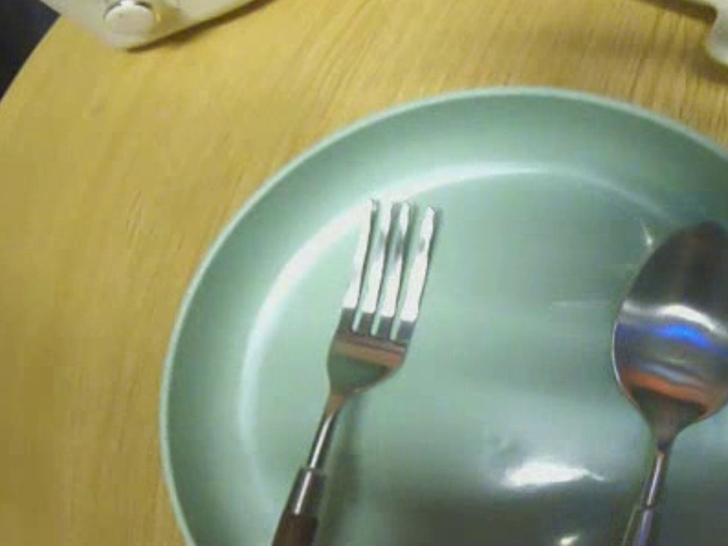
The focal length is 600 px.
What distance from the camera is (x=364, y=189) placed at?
195mm

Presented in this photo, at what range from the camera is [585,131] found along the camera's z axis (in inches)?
6.47

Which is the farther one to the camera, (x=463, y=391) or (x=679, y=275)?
(x=463, y=391)

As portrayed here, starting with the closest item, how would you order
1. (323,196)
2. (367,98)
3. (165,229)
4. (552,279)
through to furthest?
(552,279) < (323,196) < (367,98) < (165,229)

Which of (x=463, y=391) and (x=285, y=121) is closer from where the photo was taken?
(x=463, y=391)

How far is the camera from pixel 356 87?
0.783 feet

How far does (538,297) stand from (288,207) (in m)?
0.086

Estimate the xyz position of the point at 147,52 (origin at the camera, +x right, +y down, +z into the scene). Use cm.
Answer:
(-14.1, -15.0, 32.0)

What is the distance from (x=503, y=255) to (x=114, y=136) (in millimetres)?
238

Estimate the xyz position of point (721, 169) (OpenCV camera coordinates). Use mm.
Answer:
(92, -36, 139)

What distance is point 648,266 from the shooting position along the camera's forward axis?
0.151 meters

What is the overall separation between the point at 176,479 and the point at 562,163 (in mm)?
168

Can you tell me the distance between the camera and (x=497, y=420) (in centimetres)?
16.9

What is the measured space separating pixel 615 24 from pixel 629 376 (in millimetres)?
159

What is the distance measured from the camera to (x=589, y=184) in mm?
172

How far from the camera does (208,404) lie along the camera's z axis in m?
0.198

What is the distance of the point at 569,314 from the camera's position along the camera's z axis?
168 millimetres
